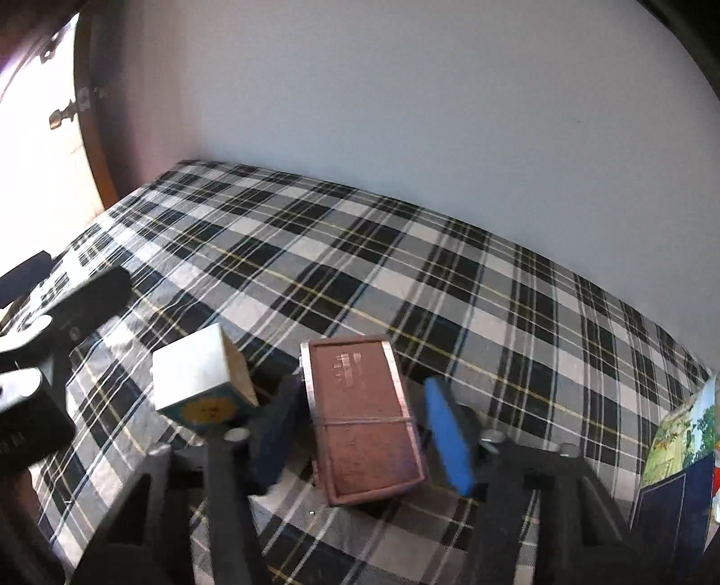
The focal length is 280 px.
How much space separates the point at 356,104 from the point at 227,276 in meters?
0.196

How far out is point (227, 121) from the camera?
0.902 ft

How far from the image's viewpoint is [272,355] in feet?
0.453

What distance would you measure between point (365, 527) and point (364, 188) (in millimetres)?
283

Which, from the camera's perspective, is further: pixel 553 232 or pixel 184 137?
pixel 184 137

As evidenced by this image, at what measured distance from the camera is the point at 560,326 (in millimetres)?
168

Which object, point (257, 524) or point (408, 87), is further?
point (408, 87)

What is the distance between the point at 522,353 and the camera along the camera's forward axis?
151 mm

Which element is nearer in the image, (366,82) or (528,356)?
(528,356)

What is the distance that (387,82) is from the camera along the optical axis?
0.598ft

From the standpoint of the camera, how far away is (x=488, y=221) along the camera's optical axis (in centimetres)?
23.3

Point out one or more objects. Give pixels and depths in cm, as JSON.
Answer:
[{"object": "plaid sheet", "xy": [360, 270], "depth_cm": 18.6}, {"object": "white cube box", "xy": [198, 374], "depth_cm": 9.3}, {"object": "rose-brown flat box", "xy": [365, 419], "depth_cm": 10.4}]

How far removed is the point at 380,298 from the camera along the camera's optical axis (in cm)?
17.1

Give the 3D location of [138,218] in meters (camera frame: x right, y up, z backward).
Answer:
(-0.257, 0.105, -0.227)

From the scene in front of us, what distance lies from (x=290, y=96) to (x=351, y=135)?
0.087 meters

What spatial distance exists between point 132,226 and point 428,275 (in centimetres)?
31.1

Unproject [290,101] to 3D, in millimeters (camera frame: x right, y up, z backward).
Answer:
(-78, 226, -230)

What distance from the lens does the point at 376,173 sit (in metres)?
0.253
